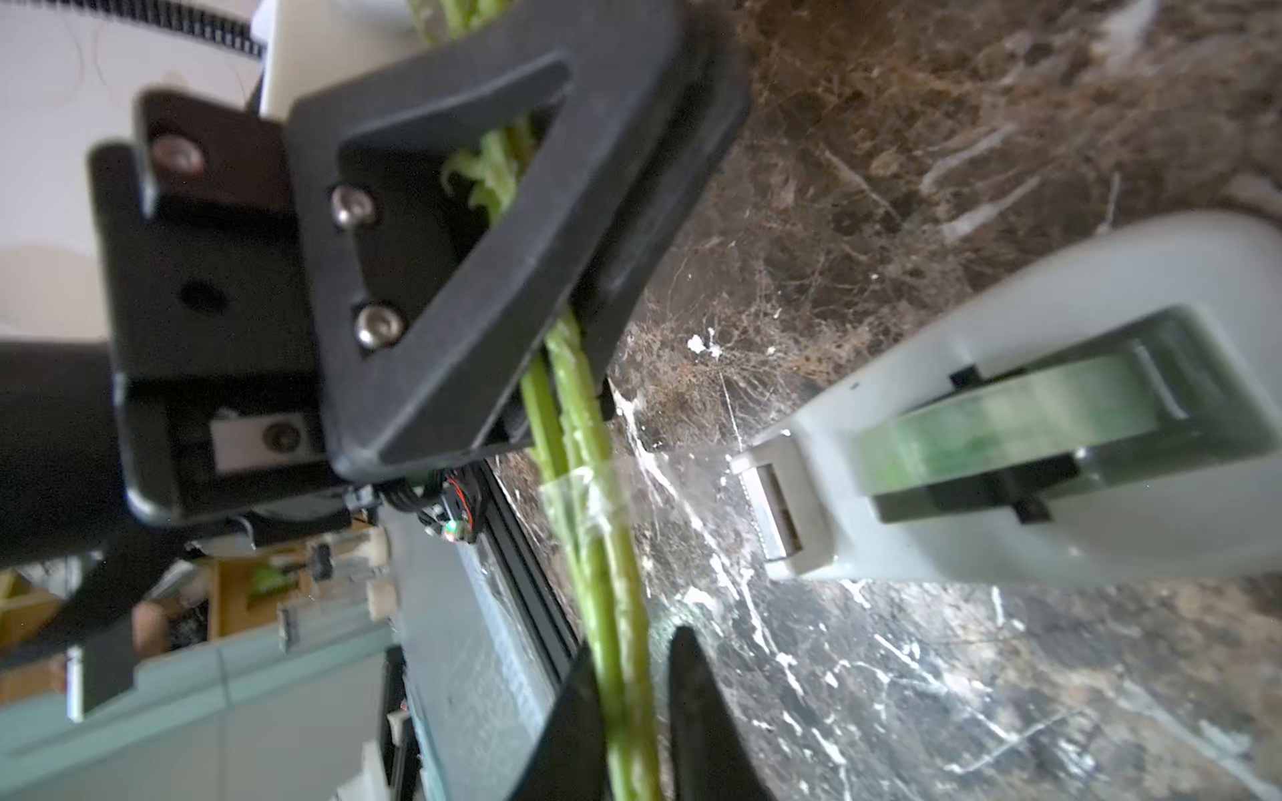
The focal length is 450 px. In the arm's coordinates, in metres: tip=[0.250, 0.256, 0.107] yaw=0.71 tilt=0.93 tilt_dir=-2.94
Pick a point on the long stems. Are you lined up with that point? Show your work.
Long stems: pixel (603, 590)
Where the gripper would land if lowered straight down: (854, 542)
Offset right in the picture ~ 0.010 m (measured in the arm's xy plane; from this camera angle, the point appears left of the landing spot)
Offset up in the picture ~ 0.022 m (measured in the arm's xy plane; from this camera angle, the point appears below the landing spot)
Picture right, in the arm's axes = (cos(yaw), sin(yaw)) = (cos(0.71), sin(0.71)) = (0.758, 0.652)
Picture up, in the arm's axes = (-sin(yaw), cos(yaw)) = (-0.652, 0.758)
Move = offset right * picture right + offset up * picture up = 0.010 * (0.758, 0.652) + 0.022 * (-0.652, 0.758) = (-0.007, 0.023) m
Goal = tip + move = (0.250, 0.256) + (-0.007, 0.023) = (0.243, 0.279) m
Distance to move = sqrt((-0.007)**2 + 0.023**2) = 0.024 m
Lined up (within 0.02 m)? 0.024 >= 0.02, so no
